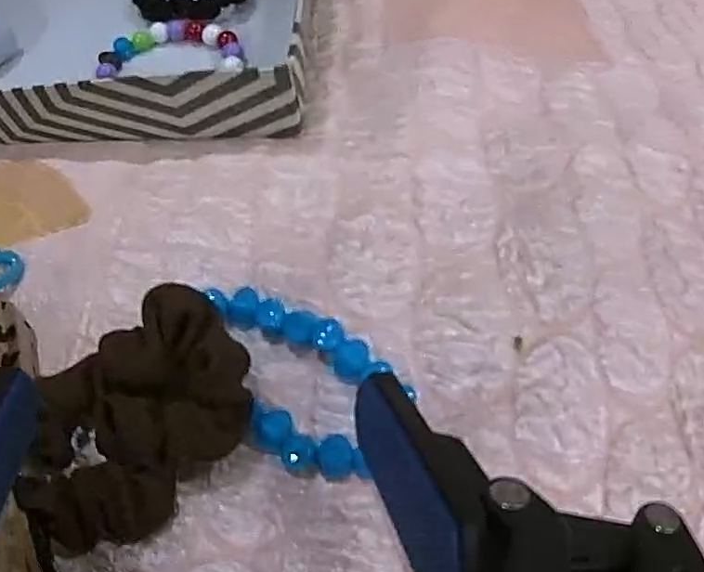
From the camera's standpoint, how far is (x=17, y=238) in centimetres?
18.7

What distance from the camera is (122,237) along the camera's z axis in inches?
7.26

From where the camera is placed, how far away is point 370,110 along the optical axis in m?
0.206

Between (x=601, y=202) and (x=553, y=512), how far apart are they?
0.128 meters

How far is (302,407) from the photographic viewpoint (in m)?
0.152

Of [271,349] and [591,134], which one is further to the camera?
[591,134]

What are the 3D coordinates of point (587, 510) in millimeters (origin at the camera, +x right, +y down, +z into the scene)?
(66, 59, 134)

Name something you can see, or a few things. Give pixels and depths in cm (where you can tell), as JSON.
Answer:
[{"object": "chevron-striped box", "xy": [46, 116], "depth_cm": 19.1}, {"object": "blue bead bracelet", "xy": [306, 384]}, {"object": "brown scrunchie", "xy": [151, 422], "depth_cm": 12.5}, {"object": "multicolour bead bracelet", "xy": [176, 45]}]

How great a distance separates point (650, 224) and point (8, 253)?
0.743 feet

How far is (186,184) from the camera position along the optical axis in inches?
7.65

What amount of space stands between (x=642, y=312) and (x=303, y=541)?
117mm

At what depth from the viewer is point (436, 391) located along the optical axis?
15.3 cm

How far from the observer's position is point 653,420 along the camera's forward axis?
5.70 inches

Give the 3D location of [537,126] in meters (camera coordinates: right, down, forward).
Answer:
(0.072, -0.056, 0.199)

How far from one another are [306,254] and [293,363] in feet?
0.123

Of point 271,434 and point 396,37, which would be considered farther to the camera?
point 396,37

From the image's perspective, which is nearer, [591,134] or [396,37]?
[591,134]

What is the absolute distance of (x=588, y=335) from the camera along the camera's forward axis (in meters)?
0.158
